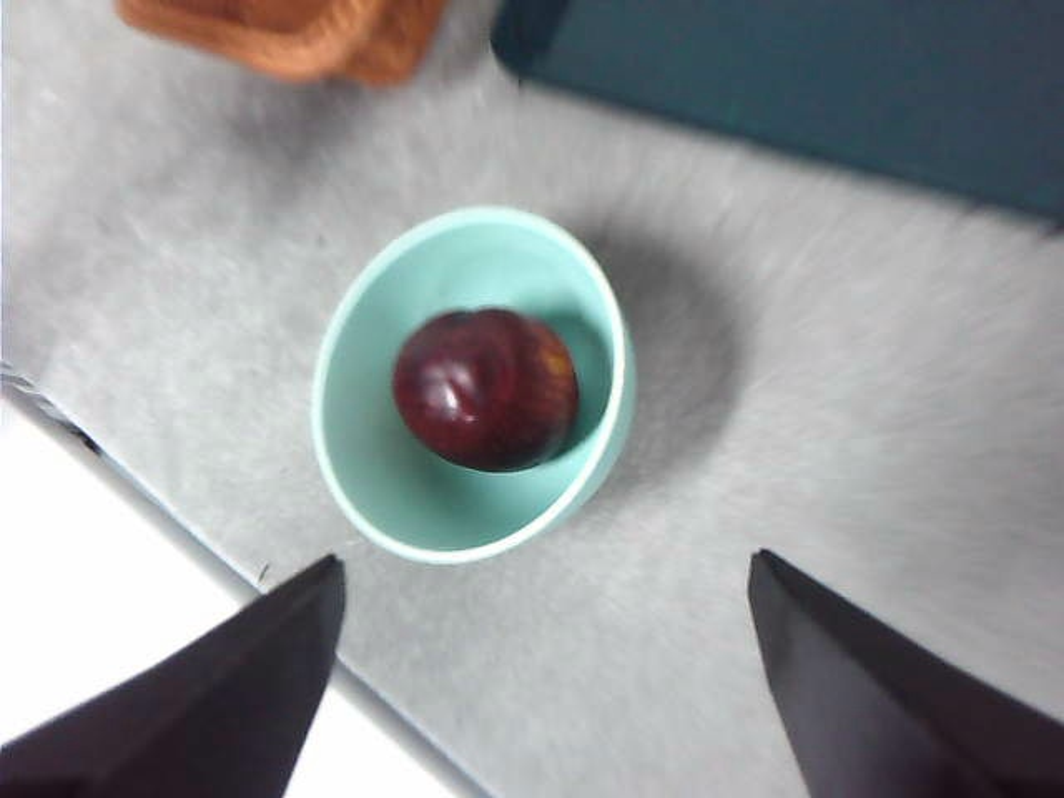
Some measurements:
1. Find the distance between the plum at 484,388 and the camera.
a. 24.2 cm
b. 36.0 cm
a
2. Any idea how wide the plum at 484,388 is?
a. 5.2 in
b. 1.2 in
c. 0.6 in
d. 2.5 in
d
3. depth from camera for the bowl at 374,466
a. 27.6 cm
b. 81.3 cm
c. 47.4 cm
a
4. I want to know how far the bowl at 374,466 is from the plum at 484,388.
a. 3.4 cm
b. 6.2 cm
b
